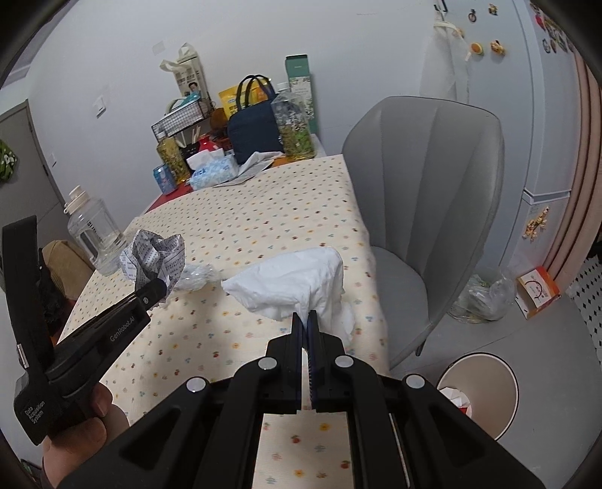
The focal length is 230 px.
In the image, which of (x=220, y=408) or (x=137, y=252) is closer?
(x=220, y=408)

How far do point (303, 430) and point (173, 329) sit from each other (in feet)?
0.699

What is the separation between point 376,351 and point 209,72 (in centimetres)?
116.0

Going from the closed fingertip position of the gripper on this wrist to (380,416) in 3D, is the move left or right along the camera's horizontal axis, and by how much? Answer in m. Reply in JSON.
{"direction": "right", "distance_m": 0.021}

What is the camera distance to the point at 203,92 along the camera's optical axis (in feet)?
2.466

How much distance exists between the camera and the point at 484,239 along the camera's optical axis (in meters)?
0.327

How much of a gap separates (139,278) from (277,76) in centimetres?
99.5

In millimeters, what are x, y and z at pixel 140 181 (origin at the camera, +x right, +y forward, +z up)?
(-919, 1034, 438)

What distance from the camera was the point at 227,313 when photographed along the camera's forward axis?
10.59 inches

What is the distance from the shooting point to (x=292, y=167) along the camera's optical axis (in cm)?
56.7

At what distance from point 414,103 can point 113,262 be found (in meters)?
0.871

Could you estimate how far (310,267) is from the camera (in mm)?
137

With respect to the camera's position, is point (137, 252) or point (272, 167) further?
point (272, 167)

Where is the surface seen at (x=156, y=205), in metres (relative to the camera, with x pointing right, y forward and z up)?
(-0.533, 0.720, 0.194)

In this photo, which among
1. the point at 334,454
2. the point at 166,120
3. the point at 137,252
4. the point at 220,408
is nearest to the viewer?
the point at 220,408

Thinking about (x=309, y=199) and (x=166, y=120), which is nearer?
(x=309, y=199)

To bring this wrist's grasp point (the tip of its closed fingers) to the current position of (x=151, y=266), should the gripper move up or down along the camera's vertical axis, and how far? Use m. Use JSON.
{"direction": "up", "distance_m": 0.029}

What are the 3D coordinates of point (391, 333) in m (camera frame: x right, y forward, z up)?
(0.215, 0.500, -0.181)

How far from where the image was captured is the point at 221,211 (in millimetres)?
487

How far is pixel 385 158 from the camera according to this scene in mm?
571

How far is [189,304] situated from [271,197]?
28.0 centimetres

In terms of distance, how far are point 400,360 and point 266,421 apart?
40.9 cm

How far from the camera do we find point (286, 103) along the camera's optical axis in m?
0.509

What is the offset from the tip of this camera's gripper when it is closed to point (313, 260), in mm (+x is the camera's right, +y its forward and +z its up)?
(6, 12, 35)

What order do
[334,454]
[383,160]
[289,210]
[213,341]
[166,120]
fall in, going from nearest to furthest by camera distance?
[334,454] < [213,341] < [289,210] < [383,160] < [166,120]

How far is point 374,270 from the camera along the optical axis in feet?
0.966

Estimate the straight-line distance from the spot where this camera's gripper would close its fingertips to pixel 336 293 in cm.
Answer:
2.7
